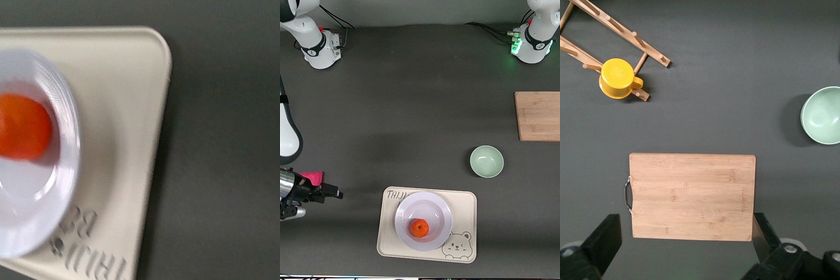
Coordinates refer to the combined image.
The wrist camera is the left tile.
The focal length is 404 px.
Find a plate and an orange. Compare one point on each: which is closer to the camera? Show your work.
Plate: pixel (5, 210), depth ~ 47.2 cm
Orange: pixel (14, 126), depth ~ 39.8 cm
Compare the depths: 39.8 < 47.2
Answer: orange
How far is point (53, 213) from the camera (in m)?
0.41
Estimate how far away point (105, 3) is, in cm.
41.3
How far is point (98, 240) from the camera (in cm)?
40.5
